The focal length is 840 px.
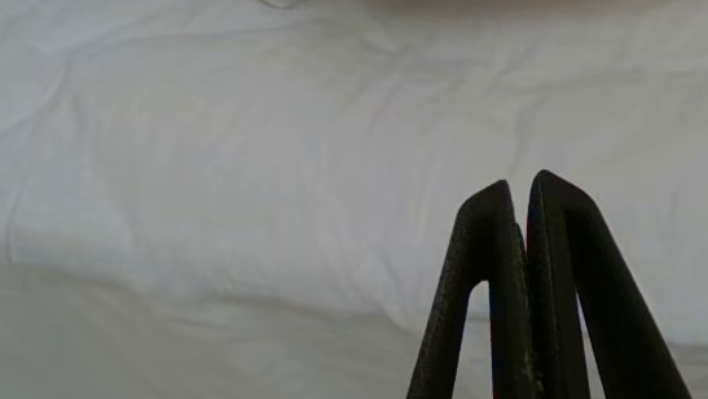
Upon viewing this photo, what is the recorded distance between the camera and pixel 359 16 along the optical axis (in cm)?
58.1

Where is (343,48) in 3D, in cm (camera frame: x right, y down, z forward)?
(-0.5, -9.6, 55.7)

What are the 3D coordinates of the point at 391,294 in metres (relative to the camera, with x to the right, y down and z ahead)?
(0.020, 0.051, 0.451)

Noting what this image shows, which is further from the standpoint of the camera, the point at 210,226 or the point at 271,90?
the point at 271,90

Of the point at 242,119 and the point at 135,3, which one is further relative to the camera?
the point at 135,3

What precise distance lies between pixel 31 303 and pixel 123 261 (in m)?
0.084

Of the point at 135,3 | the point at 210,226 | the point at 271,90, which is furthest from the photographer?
the point at 135,3

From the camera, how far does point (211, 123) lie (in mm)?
517

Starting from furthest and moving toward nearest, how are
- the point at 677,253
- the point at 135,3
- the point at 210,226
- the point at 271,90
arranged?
the point at 135,3
the point at 271,90
the point at 210,226
the point at 677,253

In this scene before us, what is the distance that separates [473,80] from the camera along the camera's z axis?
52.2cm

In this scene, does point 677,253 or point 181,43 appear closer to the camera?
point 677,253

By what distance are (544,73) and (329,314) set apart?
0.200m

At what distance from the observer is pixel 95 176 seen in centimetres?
51.1

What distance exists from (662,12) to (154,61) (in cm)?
33.3

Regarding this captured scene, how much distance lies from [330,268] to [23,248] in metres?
0.183

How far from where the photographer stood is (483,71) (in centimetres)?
52.7

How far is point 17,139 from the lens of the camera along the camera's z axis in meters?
0.536

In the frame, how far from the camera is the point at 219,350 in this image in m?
0.500

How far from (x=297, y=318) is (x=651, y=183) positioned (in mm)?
208

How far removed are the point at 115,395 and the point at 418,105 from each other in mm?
277

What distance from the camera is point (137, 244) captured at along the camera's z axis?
1.607 feet

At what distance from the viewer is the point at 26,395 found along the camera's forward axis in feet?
2.017

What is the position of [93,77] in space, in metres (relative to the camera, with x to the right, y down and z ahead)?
(-0.162, -0.076, 0.559)
